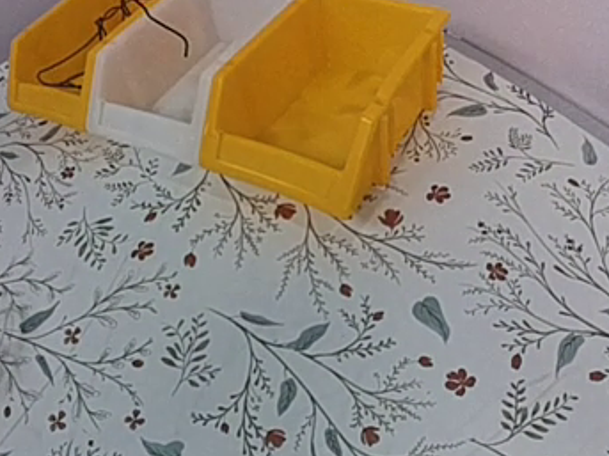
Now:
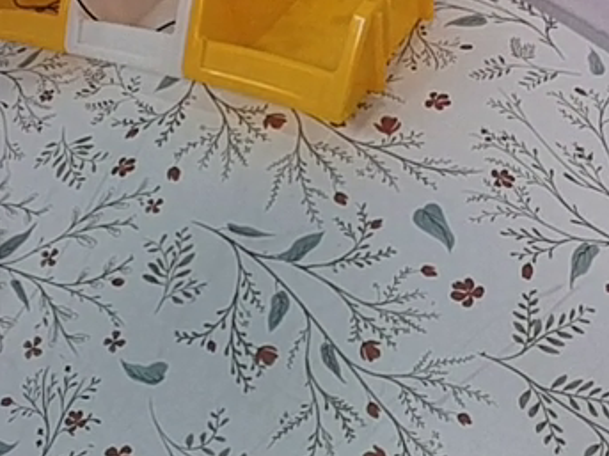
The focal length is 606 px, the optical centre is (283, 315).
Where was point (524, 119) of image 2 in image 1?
[519, 212]
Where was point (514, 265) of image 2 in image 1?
[504, 355]
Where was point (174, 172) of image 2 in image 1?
[191, 259]
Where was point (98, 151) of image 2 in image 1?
[118, 233]
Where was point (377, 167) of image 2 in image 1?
[380, 260]
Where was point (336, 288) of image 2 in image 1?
[340, 376]
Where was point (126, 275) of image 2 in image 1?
[146, 357]
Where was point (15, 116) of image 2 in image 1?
[37, 191]
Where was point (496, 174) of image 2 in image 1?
[490, 268]
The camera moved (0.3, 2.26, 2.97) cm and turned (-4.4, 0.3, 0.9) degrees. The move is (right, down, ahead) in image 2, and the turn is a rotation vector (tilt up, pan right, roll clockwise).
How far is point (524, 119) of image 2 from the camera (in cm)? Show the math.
In image 1: (519, 212)
Lens distortion: too large to triangulate
Depth ≈ 35.3 cm
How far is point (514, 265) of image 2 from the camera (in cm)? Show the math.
In image 1: (504, 355)
Lens distortion: too large to triangulate
Depth ≈ 31.0 cm
